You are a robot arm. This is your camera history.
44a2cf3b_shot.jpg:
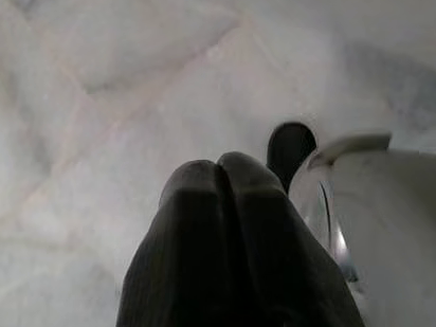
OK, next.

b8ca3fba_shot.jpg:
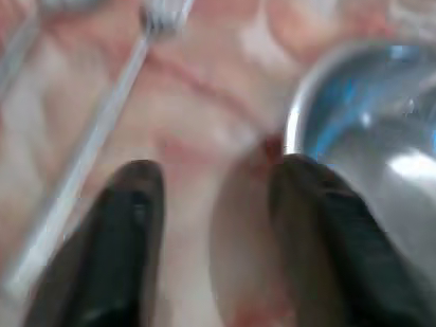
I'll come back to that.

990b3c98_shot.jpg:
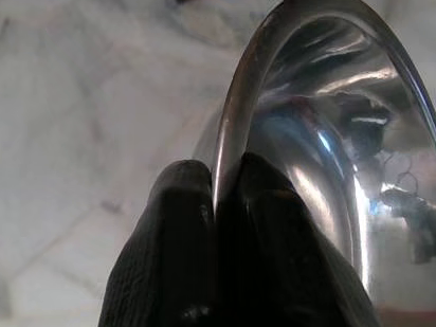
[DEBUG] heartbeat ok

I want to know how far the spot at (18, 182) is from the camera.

71.0 cm

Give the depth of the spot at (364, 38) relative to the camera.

16.6 cm

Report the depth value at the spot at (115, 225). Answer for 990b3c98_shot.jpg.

70.1 cm

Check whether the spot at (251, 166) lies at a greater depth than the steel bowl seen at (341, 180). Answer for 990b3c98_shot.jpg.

nope

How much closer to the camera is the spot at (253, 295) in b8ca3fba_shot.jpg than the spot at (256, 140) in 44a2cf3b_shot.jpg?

46.7 cm

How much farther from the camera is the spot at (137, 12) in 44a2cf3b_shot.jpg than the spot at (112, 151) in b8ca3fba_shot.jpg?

43.7 cm

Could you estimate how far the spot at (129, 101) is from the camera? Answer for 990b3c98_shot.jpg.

74.6 cm

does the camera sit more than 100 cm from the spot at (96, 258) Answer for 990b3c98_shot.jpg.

nope

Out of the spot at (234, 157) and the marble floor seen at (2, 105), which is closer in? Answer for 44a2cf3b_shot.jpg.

the spot at (234, 157)

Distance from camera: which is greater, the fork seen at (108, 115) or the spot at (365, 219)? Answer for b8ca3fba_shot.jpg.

the fork seen at (108, 115)

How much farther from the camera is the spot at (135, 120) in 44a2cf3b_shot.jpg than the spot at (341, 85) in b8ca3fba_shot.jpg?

44.8 cm

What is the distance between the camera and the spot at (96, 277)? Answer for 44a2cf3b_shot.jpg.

66.3 cm

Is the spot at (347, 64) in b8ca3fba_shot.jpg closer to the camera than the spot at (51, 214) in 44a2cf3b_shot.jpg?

yep

